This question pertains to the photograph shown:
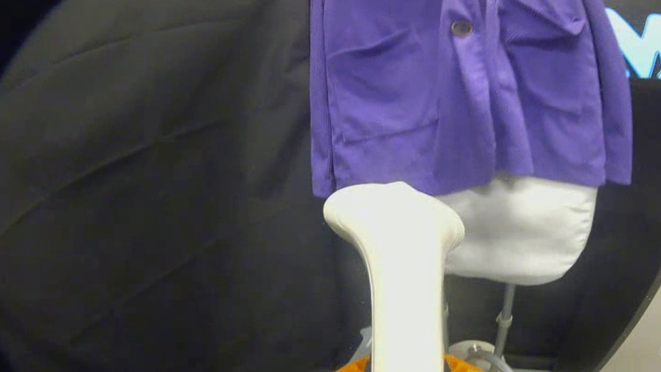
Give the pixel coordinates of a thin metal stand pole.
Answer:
(505, 319)

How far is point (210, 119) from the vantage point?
0.789 meters

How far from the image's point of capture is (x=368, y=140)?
1.157 ft

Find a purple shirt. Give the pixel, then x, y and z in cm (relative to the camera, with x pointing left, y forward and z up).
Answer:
(451, 50), at (-11.0, 26.2, 16.2)

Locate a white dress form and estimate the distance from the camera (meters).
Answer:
(530, 231), 0.260 meters

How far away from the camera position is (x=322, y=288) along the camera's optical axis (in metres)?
1.049

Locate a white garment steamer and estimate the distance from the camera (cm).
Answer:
[400, 301], 11.8 cm

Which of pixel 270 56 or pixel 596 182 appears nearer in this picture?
pixel 596 182

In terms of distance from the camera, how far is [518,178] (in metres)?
0.255

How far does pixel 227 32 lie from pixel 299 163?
0.543m

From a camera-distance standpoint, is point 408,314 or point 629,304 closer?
point 408,314

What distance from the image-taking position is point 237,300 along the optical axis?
0.883m

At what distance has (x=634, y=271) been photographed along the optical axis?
10.90 inches

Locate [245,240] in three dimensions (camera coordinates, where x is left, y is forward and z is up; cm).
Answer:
(26.4, 88.7, -17.8)

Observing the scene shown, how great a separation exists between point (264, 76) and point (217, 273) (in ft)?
2.209

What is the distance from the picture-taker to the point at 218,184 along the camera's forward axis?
827 mm

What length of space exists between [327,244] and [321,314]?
1.041ft

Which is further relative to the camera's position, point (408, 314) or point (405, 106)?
point (405, 106)

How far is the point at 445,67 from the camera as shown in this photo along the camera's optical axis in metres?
0.272

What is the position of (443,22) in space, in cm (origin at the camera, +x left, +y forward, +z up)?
(-10.2, 26.2, 20.3)

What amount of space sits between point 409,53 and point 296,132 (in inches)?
26.05
